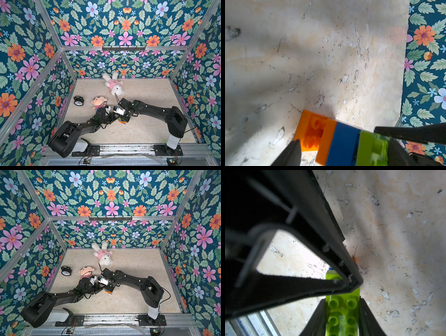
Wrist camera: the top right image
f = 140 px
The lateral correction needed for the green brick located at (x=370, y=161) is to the right.
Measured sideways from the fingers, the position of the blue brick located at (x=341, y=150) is 4 mm left.
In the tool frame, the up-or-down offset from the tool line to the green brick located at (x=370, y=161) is 6 mm down.
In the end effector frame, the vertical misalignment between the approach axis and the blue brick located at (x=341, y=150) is 9 mm down.
